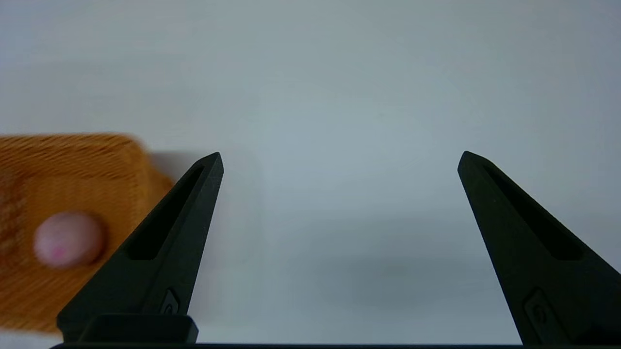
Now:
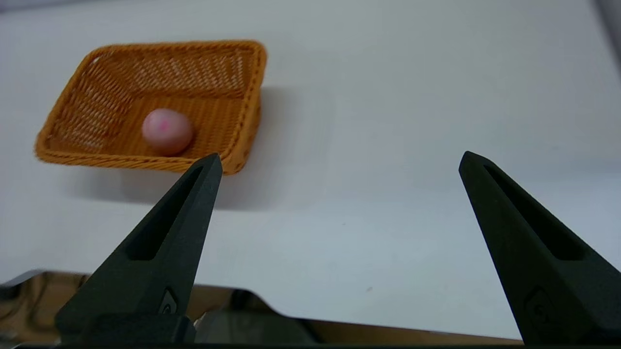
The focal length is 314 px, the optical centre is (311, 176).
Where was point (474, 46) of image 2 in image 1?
[459, 71]
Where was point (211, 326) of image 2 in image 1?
out of view
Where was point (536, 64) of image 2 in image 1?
[540, 104]
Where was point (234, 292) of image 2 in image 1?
out of view
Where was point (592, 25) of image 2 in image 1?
out of view
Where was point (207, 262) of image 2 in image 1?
out of view
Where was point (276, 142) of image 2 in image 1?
hidden
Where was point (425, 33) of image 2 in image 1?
[393, 47]
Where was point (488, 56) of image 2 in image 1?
[477, 90]
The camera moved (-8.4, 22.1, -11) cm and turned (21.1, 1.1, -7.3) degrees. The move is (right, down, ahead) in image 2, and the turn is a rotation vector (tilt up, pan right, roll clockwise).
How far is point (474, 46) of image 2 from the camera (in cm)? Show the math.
In image 1: (459, 71)
Lens distortion: small
Corrected for the turn = (459, 71) rotated by (-21.1, -1.1, 7.3) degrees = (450, 208)
Parallax in y = 208 - 46 = 162 px
Pixels from centre = 208 - 176 = 32 px
Depth = (focal length · move down - pixels from centre · move ahead) / parallax = (314 · 22.1 - 32 · (-11)) / 162 = (6939.4 - (-352)) / 162 = 7291.4 / 162 = 45.0 cm
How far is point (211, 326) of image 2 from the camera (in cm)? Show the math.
In image 1: out of view, so can't triangulate
Depth by eye ≈ 33.6 cm
